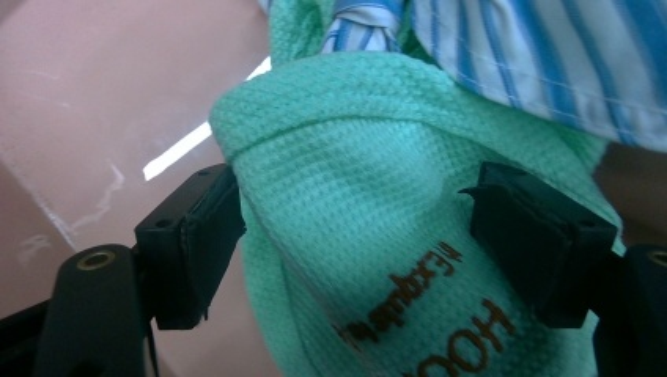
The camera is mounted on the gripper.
Q: what is the distance from camera to point (x=658, y=225) minus the distance to point (x=165, y=247)
Give it in cm.
A: 6.7
Q: How far off is point (x=299, y=237) from whoever took this picture, in cm?
A: 8.1
Q: I want to know how far point (x=422, y=219) is from the camera. Give it in cm.
A: 8.8
